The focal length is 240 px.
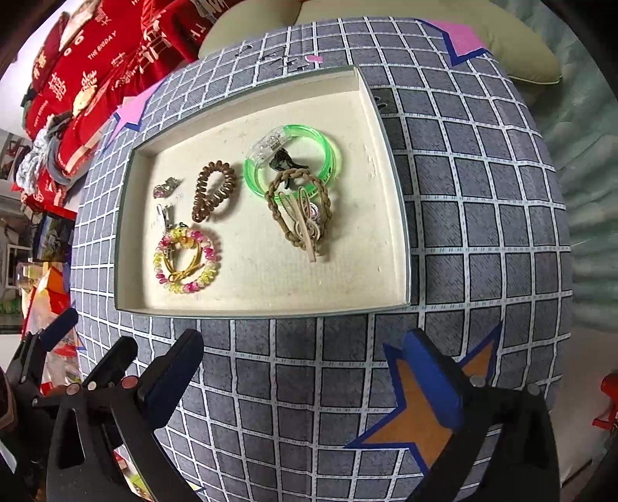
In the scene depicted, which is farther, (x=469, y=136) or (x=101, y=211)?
(x=101, y=211)

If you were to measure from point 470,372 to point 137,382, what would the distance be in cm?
21.9

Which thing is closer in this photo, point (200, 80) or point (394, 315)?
point (394, 315)

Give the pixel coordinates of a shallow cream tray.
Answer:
[386,155]

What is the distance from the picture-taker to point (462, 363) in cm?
14.8

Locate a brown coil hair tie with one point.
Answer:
[212,185]

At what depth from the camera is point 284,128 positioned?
0.618ft

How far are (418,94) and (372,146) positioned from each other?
0.092 m

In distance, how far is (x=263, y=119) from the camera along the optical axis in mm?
213

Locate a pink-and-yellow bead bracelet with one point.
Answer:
(187,260)

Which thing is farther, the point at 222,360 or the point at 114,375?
the point at 222,360

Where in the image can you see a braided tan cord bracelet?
[277, 211]

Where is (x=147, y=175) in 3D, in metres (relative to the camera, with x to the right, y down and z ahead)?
(-0.209, -0.120, 0.254)

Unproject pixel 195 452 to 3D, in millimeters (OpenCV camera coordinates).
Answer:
(-134, 235, 204)

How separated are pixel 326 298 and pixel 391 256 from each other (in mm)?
59

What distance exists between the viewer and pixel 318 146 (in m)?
0.193

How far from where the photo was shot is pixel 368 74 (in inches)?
7.47

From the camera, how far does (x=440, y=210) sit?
16.4 cm

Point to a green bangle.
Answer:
(293, 154)

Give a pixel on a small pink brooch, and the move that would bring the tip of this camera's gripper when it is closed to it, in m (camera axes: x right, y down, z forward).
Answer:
[166,187], offset (-0.156, -0.123, 0.099)

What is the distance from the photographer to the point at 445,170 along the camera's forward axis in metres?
0.165

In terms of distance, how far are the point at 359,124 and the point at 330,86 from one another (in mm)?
53

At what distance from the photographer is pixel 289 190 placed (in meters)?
0.195
